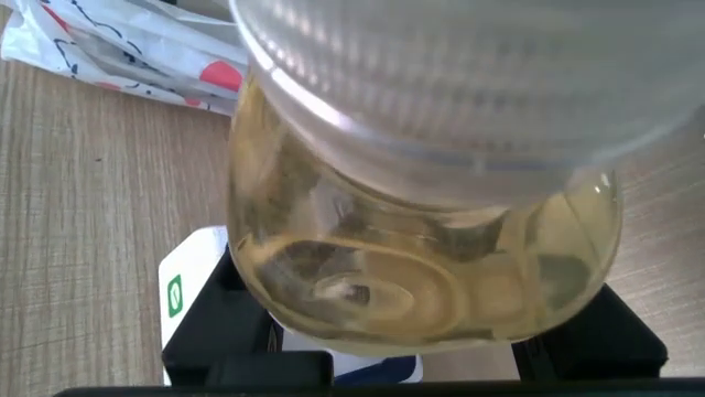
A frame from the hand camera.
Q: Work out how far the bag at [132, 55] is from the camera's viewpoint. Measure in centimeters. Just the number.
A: 21
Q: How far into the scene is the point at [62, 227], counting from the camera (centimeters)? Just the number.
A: 17
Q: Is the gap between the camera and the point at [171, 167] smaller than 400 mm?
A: yes
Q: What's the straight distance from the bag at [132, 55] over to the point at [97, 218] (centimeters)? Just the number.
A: 10
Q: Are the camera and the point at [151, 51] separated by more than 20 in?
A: no
